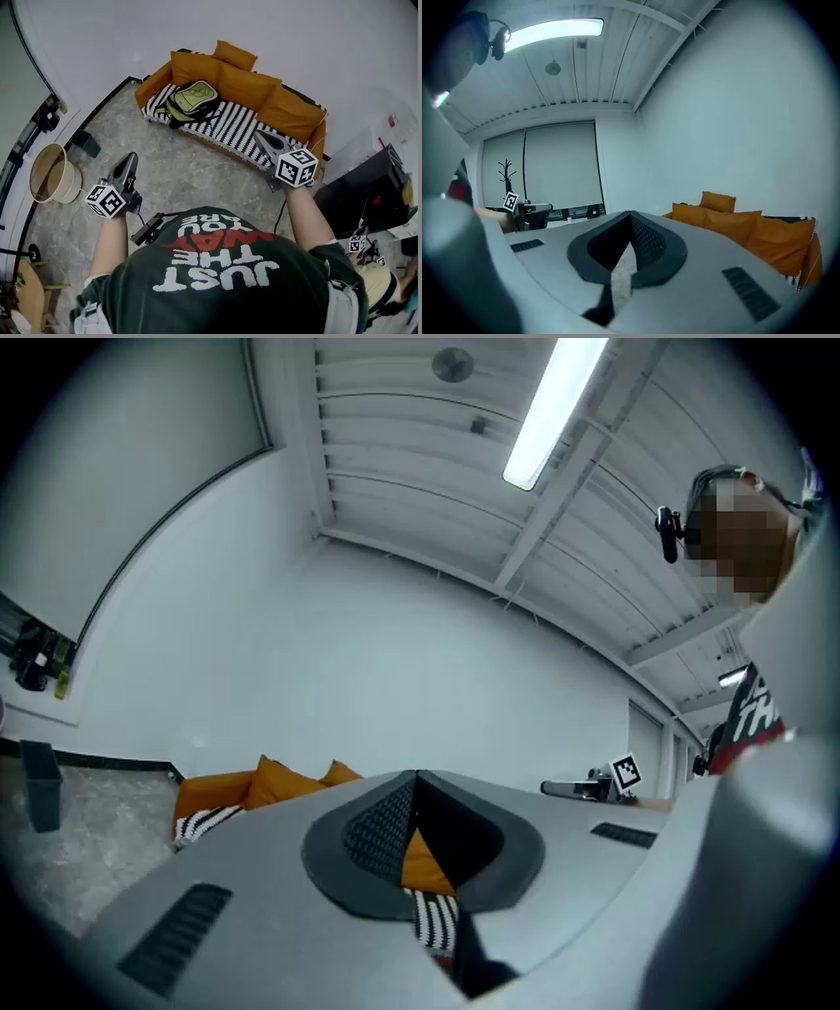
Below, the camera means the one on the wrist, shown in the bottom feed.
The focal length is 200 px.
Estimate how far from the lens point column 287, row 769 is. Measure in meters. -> 0.96 m
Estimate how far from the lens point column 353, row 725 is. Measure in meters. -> 1.28 m
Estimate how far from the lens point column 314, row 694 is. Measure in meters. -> 1.29 m
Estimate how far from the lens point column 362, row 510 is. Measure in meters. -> 1.51 m
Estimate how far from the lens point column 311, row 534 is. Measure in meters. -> 1.58 m
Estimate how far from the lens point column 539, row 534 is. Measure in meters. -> 1.08 m
